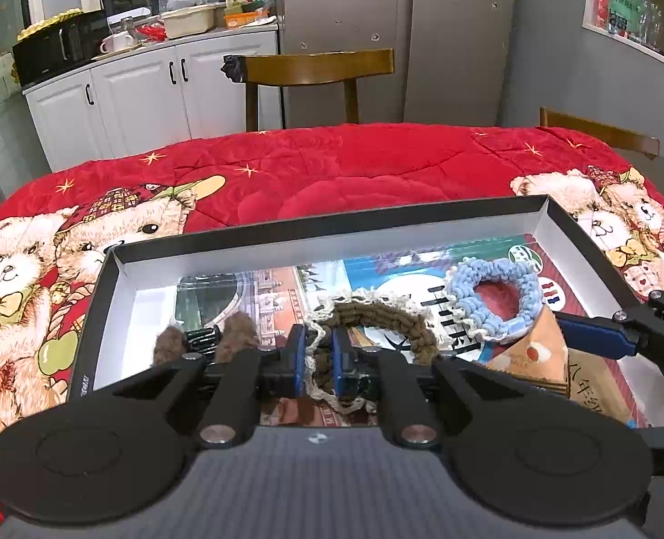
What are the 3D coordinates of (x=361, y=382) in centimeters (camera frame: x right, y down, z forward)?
(0.9, 3.4, 9.8)

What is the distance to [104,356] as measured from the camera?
0.490 feet

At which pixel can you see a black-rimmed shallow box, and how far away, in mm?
(329, 234), 208 mm

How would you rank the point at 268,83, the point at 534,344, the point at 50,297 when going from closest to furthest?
the point at 534,344 → the point at 50,297 → the point at 268,83

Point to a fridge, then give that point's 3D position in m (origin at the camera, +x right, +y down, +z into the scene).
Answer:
(411, 36), at (0.294, -0.831, 0.989)

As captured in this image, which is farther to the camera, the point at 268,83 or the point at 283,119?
the point at 283,119

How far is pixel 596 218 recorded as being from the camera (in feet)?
0.90

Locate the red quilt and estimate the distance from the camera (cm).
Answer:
(320, 168), 31.8 cm

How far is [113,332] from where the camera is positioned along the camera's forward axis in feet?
0.54

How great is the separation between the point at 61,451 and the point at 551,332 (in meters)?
0.18

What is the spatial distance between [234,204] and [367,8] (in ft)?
3.46

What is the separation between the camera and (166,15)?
1.06m

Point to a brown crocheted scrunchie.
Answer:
(393, 322)

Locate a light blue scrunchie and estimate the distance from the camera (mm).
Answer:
(495, 297), 199 mm

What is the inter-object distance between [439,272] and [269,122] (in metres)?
1.47

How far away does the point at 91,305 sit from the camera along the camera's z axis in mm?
148

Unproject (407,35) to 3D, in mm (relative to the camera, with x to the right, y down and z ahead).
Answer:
(281, -834, 989)

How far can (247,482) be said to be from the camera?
0.05m

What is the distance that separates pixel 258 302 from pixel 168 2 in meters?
1.60

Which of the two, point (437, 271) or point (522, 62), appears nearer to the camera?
point (437, 271)

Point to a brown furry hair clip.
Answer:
(211, 338)

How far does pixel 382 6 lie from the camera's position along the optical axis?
900 mm

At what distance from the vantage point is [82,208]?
275 mm
